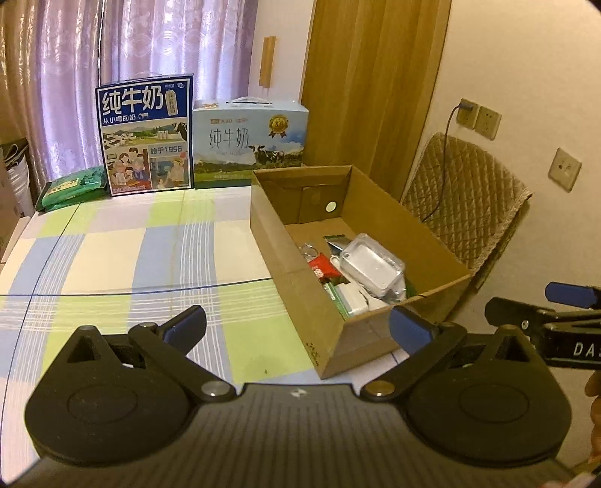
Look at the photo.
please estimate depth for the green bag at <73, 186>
~51.3 cm
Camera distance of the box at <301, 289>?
~33.8 cm
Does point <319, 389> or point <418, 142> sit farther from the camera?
Point <418, 142>
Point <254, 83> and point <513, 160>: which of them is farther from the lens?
Point <254, 83>
